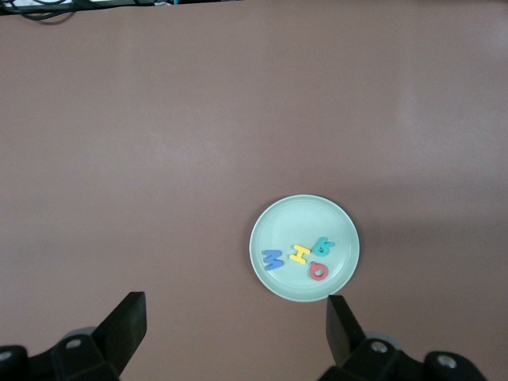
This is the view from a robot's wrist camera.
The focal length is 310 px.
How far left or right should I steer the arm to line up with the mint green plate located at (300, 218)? 9.2 centimeters to the right, approximately.
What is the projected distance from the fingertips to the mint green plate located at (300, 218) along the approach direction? Still 41.4 centimeters.
